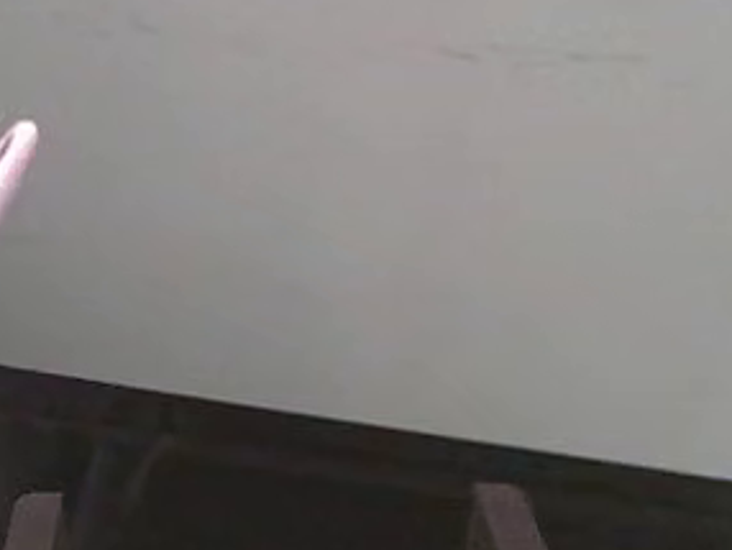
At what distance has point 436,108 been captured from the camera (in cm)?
75.3

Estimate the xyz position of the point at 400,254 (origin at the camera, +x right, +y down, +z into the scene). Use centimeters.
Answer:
(2.5, -1.7, 79.5)

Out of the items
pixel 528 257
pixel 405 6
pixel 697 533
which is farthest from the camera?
pixel 528 257

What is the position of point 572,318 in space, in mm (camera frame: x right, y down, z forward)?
(153, 31, 811)

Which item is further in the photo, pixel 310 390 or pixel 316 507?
pixel 310 390

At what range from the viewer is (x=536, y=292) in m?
0.805

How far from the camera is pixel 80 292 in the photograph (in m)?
0.812

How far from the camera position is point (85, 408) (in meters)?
0.462

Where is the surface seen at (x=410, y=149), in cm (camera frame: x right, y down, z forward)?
(3.2, -9.5, 76.5)

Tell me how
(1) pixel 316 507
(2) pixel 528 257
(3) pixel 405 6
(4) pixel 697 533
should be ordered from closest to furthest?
(1) pixel 316 507 → (4) pixel 697 533 → (3) pixel 405 6 → (2) pixel 528 257

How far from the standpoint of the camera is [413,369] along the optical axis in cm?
83.0

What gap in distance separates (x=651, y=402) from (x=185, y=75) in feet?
1.436

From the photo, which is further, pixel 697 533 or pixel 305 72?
pixel 305 72

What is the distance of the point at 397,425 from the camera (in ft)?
2.780

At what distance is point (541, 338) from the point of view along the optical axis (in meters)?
0.818

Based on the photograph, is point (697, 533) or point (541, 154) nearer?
point (697, 533)

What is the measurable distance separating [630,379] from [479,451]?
14.92 inches

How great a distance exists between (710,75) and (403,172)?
8.83 inches

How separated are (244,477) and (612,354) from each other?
1.492 feet

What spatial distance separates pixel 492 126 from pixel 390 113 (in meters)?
0.075

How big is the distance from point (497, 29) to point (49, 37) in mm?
335

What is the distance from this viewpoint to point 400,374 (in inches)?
32.75

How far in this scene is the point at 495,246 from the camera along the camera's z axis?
0.792m
